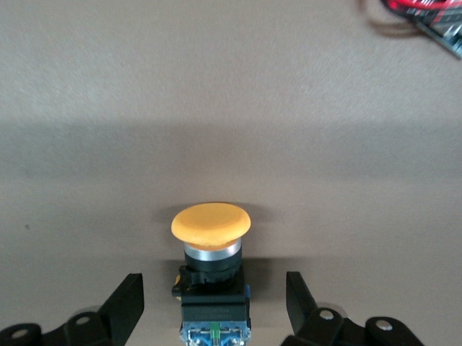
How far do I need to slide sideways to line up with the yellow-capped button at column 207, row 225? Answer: left by 2 mm
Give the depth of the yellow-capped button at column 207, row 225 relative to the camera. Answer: 137 mm
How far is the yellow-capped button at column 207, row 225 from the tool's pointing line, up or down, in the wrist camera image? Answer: up by 40 mm
